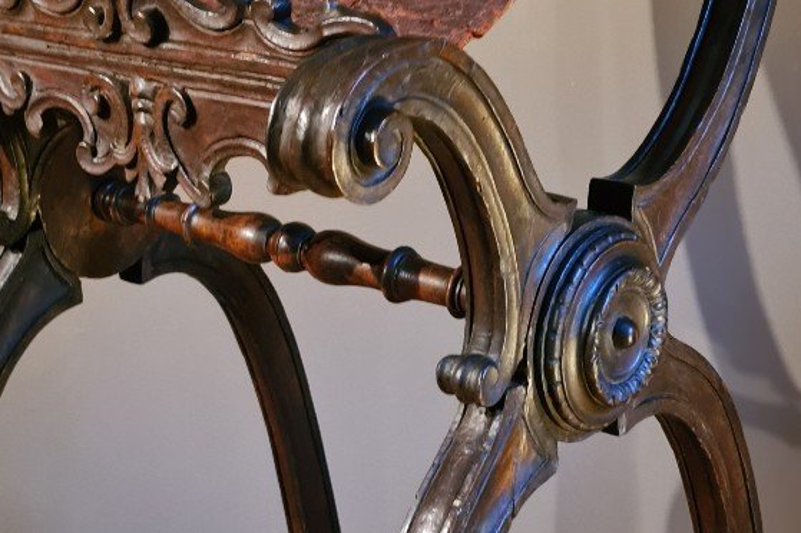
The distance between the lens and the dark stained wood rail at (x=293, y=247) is 1.3 metres.
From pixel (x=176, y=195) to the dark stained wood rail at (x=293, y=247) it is 0.1 metres.
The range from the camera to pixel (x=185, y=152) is 1.3 metres.
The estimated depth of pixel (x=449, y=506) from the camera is 1.2 metres.
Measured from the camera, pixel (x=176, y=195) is 1.3 metres away.
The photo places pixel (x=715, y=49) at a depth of 1.4 metres.
